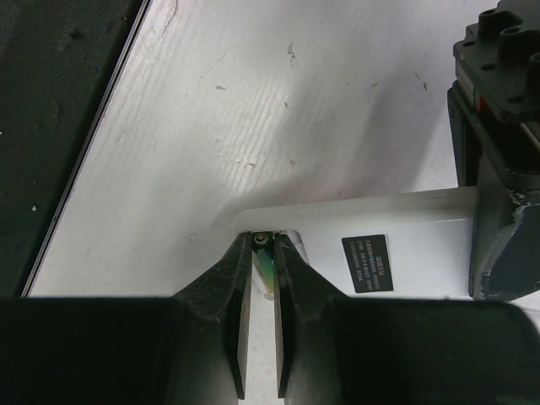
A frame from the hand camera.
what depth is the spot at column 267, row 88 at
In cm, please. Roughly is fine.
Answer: It's 16 cm away.
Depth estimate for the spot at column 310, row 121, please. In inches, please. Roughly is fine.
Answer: Maybe 7 in.
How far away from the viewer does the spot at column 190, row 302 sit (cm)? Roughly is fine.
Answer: Looks like 7 cm.
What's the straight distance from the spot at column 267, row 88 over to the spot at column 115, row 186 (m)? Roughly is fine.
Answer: Somewhere around 0.09 m.
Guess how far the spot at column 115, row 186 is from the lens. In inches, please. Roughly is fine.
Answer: Approximately 6 in.
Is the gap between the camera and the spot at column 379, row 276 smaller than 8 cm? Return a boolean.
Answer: false
